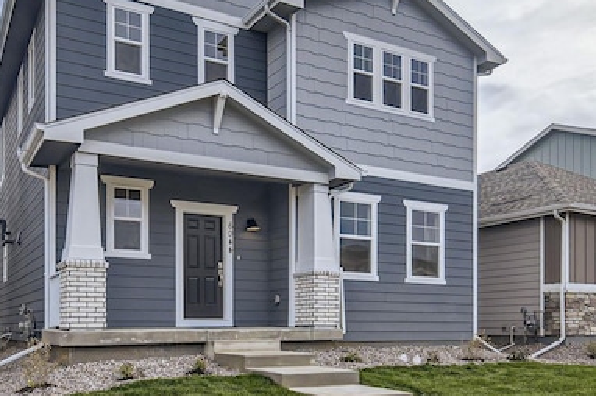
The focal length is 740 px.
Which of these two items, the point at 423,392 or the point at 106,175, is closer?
the point at 423,392

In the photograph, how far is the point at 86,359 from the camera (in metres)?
9.41

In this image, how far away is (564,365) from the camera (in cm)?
1241

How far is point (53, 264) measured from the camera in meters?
11.0

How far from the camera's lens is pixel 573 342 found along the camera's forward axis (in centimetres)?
1599

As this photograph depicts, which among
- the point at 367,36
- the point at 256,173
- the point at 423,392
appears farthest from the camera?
the point at 367,36

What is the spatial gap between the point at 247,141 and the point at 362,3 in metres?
4.38

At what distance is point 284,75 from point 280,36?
0.78 meters

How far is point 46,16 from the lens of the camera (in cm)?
1150

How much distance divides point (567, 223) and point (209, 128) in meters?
9.05

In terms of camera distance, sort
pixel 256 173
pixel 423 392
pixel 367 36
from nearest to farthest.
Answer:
1. pixel 423 392
2. pixel 256 173
3. pixel 367 36

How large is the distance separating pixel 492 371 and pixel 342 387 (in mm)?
3406

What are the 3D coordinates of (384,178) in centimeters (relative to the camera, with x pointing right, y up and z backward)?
(162, 37, -1390)

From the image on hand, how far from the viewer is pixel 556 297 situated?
1622 centimetres

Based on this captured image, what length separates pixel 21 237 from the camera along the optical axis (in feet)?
47.7

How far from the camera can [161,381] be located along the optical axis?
8448mm

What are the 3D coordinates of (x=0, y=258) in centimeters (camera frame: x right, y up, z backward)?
(-740, -149, -1828)

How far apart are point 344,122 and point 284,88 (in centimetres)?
132

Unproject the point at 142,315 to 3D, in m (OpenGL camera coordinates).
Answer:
(-2.42, -1.83, -11.53)

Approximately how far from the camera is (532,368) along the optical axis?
11880mm

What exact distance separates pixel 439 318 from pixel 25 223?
26.6 ft

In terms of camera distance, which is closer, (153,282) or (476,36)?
(153,282)

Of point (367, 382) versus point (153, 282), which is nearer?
point (367, 382)
